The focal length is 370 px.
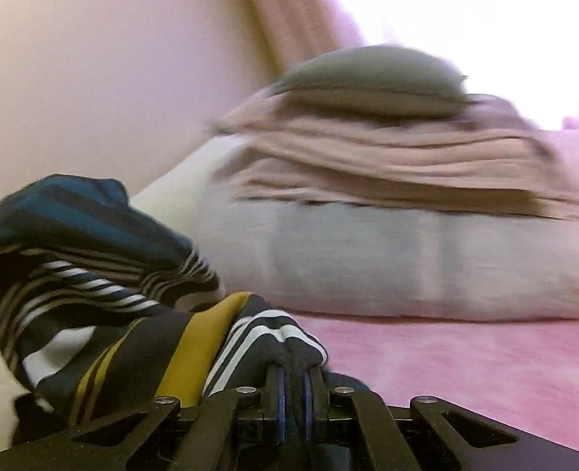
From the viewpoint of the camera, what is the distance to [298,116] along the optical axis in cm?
65.2

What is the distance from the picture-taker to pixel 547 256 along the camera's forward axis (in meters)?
0.48

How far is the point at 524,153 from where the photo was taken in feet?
1.74

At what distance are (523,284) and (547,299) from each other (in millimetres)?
50

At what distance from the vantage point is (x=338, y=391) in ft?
0.31

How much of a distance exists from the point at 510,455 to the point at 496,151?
1.952 feet

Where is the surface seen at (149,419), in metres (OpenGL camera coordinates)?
(-0.032, -0.041, -0.074)

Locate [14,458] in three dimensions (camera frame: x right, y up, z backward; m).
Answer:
(-0.053, -0.040, -0.047)

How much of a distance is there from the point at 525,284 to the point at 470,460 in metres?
0.53

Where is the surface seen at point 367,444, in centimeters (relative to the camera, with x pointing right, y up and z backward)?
(1.5, -4.0, -6.3)

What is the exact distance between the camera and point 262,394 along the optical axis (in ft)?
0.31

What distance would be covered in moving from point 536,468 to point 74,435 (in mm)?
94

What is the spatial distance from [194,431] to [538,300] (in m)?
0.57

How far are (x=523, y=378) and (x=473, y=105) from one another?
1.491 feet

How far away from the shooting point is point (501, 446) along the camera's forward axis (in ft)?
0.18

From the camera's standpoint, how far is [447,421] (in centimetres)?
7.4

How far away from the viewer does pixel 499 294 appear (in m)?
0.49

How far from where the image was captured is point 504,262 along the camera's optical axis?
503mm
